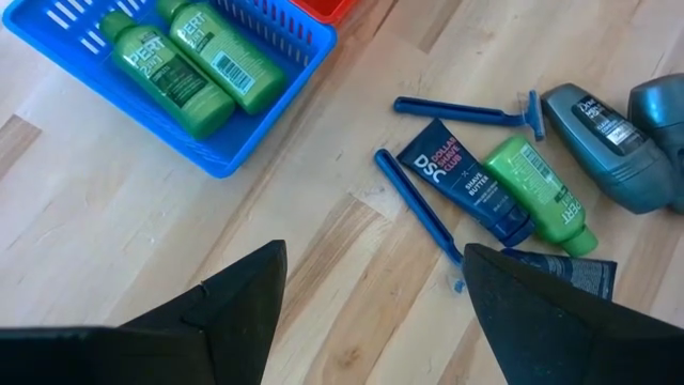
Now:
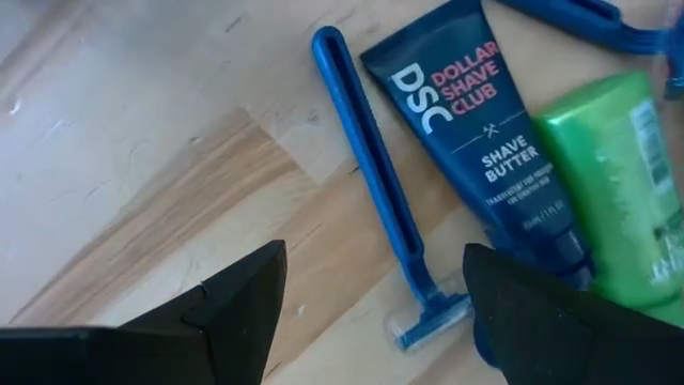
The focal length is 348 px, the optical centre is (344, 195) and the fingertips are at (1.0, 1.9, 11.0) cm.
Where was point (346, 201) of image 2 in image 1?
[407, 225]
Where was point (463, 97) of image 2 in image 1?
[448, 163]
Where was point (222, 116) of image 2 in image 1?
[340, 198]
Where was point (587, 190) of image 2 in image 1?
[516, 188]
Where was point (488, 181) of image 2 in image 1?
[471, 195]
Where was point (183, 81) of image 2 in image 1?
[320, 187]
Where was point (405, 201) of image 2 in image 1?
[436, 216]
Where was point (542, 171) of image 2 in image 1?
[493, 185]
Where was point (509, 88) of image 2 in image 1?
[466, 154]
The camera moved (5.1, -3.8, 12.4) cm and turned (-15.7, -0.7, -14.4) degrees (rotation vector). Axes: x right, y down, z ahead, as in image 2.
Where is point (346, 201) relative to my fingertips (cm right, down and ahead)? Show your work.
Same point in image 1: (407, 225)
Lens distortion: small
Without the rotation = (407, 225) rotated by (15.7, 0.7, 14.4) degrees = (414, 145)
Parallax in x = 414 - 346 = 68 px
Pixels from centre = 414 - 344 = 70 px
Depth = (focal length * move right - pixels from centre * move ahead) / parallax = (348 * 5.1 - 70 * 12.4) / 68 = (1774.8 - 868) / 68 = 906.8 / 68 = 13.3 cm
Right of the camera = (x - centre x) * depth / focal length = (346 - 344) * 13.3 / 348 = 0.1 cm
Down from the camera = (y - centre y) * depth / focal length = (201 - 195) * 13.3 / 348 = 0.2 cm
Offset = (right, down, depth) - fingertips = (0.1, 0.2, 13.3) - (1.0, 1.9, 11.0) = (-0.9, -1.7, 2.3) cm
Would closing now pinch that exact spot? no
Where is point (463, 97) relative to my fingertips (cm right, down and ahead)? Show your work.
Same point in image 1: (448, 163)
Lens distortion: small, but the point shifts too little to triangulate reliably
Estimated depth ~ 11.3 cm
Right of the camera = (x - centre x) * depth / focal length = (463 - 344) * 11.3 / 348 = 3.9 cm
Down from the camera = (y - centre y) * depth / focal length = (97 - 195) * 11.3 / 348 = -3.2 cm
Offset = (right, down, depth) - fingertips = (3.9, -3.2, 11.3) - (1.0, 1.9, 11.0) = (2.9, -5.1, 0.3) cm
Would closing now pinch that exact spot? no
